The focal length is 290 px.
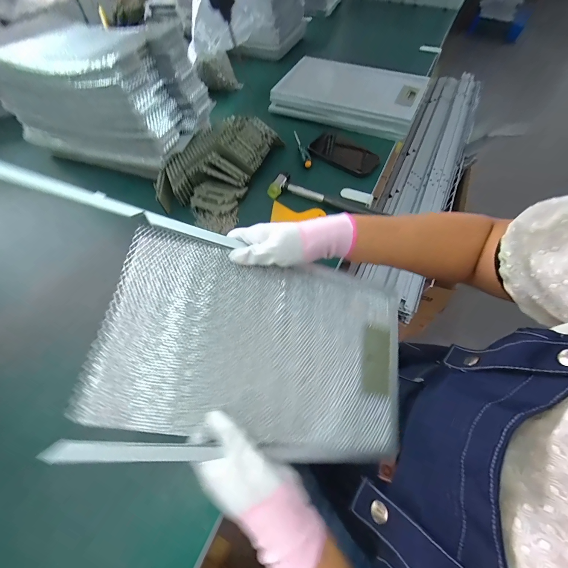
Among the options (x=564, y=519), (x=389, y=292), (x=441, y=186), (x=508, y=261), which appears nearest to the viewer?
(x=564, y=519)

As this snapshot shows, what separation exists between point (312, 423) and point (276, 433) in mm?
42

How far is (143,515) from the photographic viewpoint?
1.461ft

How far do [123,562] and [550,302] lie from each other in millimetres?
608

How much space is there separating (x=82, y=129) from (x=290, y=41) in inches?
26.61

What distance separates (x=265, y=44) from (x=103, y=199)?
2.522 ft

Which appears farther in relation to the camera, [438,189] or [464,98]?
[464,98]

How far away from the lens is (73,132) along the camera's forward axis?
0.576 metres

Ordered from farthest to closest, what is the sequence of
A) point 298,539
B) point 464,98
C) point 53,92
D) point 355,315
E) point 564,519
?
point 464,98
point 53,92
point 355,315
point 298,539
point 564,519

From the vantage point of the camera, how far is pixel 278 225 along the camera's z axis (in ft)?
1.120

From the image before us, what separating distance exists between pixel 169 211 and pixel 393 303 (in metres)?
0.428

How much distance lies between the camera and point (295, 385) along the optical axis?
320 mm

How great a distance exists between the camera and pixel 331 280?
37.5cm

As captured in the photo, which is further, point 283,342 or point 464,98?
point 464,98

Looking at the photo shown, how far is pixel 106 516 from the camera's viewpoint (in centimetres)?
42.4

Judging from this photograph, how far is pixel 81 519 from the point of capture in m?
0.405

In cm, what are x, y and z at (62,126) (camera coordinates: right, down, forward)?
(-43.8, -31.1, 57.2)

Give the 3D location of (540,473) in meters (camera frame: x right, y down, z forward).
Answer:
(0.171, 0.126, 0.193)

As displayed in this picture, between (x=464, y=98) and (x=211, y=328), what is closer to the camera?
(x=211, y=328)

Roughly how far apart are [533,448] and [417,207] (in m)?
0.790

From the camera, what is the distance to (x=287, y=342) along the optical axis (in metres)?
0.338

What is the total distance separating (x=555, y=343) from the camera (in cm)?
22.7

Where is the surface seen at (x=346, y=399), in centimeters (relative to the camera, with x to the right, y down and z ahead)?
(7.3, 13.4, 33.7)
